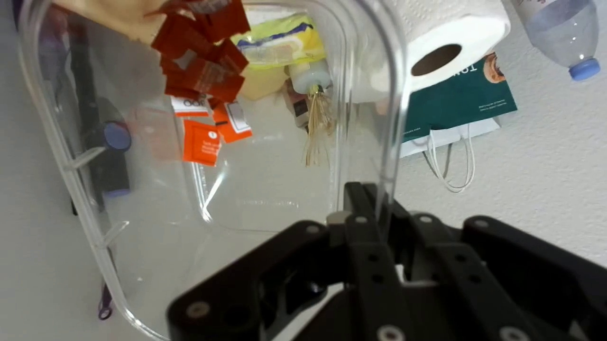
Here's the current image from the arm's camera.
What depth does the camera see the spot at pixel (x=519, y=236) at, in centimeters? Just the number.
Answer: 11.4
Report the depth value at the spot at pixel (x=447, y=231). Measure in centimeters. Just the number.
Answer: 11.7
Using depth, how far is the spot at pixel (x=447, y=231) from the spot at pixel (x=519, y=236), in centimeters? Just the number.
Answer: 2.3
